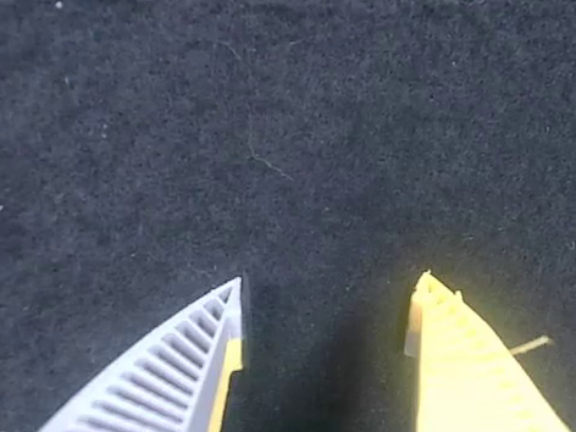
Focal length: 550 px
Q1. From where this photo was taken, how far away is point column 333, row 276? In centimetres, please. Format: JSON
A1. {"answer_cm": 15.0}

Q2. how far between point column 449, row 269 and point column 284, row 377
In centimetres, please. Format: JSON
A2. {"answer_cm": 5.7}

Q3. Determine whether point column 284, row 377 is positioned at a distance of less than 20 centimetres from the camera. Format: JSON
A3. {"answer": true}

